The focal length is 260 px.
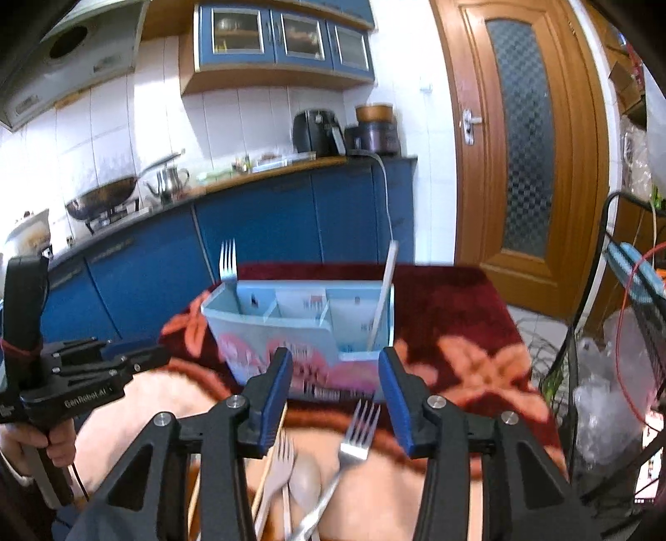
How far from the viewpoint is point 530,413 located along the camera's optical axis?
0.178 metres

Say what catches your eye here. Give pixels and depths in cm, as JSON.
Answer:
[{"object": "pale spoon", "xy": [306, 479], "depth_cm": 17.1}, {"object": "pale plastic fork", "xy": [279, 462], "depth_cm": 18.8}, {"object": "metal fork", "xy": [354, 437], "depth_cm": 20.6}]

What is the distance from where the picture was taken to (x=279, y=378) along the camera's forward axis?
0.093 metres

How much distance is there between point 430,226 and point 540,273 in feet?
2.406

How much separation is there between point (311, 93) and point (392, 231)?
1.032 metres

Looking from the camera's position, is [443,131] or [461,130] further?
[443,131]

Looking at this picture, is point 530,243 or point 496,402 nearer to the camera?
point 496,402

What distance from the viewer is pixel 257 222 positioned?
824 mm

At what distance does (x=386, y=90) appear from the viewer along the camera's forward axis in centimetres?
119.1

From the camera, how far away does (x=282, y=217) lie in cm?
88.6

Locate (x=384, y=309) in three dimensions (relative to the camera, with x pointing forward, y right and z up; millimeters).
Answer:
(243, 49, -20)

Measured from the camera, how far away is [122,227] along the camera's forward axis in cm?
50.6

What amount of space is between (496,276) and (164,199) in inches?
66.42

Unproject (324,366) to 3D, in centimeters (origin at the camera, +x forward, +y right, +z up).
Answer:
(22.3, -0.9, -7.0)

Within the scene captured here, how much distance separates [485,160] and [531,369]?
1.138 metres

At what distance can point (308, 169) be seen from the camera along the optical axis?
0.887 meters

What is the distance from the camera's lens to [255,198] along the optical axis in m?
0.787

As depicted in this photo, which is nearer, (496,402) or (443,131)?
(496,402)
